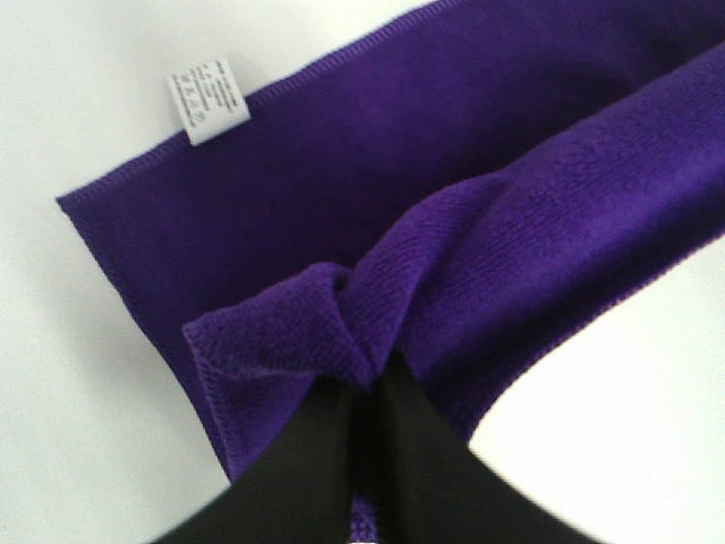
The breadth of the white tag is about 26 millimeters.
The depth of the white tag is 225 millimeters.
